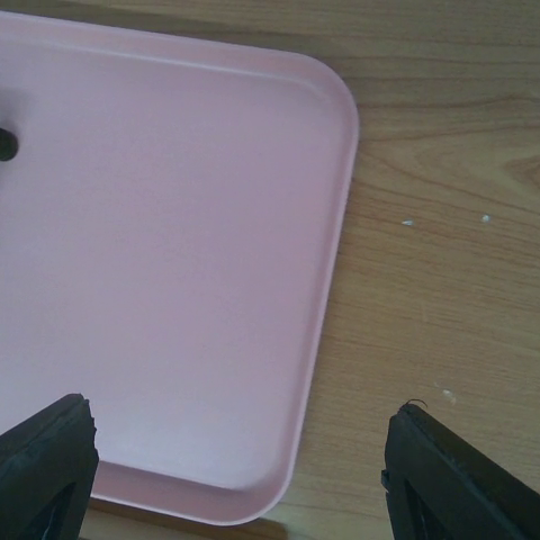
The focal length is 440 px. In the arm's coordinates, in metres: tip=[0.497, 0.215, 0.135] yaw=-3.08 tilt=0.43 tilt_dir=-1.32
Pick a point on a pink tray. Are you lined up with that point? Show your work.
Pink tray: pixel (150, 269)
Going straight down, the gripper lands at: (266, 333)
Offset right in the image ≈ -0.057 m
Offset up in the image ≈ 0.031 m
Image right, in the arm's axes = (cos(yaw), sin(yaw)) = (cos(-3.08), sin(-3.08)) = (-0.998, -0.062)
Image up, in the arm's axes = (-sin(yaw), cos(yaw)) = (0.062, -0.998)
Move = offset right · image right + offset up · image up = -0.057 · (-0.998, -0.062) + 0.031 · (0.062, -0.998) = (0.059, -0.027) m
Target = tip + move = (0.497, 0.215) + (0.059, -0.027) = (0.556, 0.188) m
Length of the move = √(0.059² + (-0.027)²) = 0.065 m
Lined up (within 0.02 m)? 0.065 ≥ 0.02, so no
